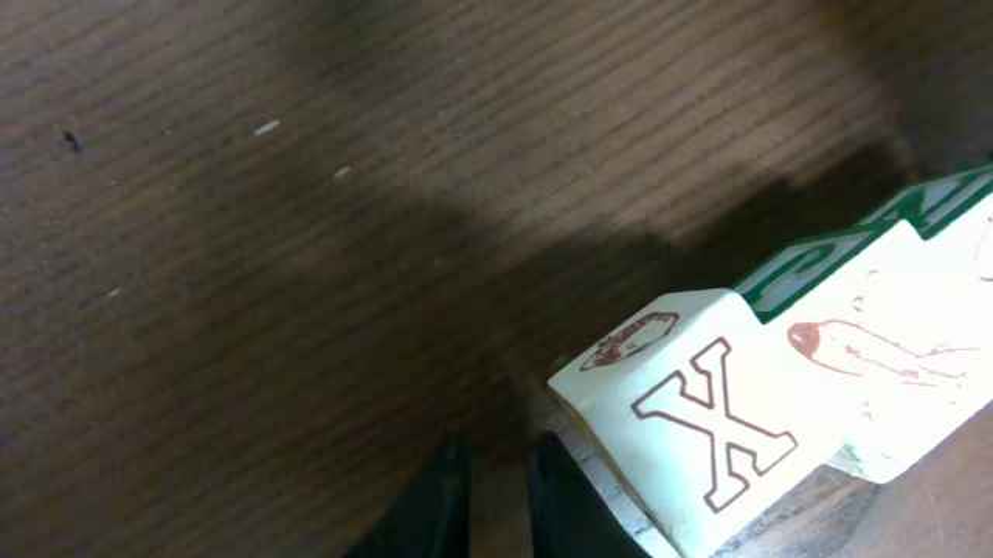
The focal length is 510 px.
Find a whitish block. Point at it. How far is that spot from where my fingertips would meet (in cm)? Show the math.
Where the fingertips would meet: pixel (495, 458), depth ≈ 9.5 cm
Whitish block: pixel (694, 408), depth ≈ 7.2 cm
Ahead = object depth - fingertip depth = 7.2 - 9.5 = -2.3 cm
Right of the fingertips ≈ 2.9 cm
Down from the fingertips ≈ -1.5 cm
Straight-line distance = √(ahead² + right² + down²) = √((-2.3)² + 2.9² + (-1.5)²) = 4.0 cm
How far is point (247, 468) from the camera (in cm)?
9.8
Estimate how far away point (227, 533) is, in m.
0.10
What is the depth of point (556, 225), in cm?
10.5
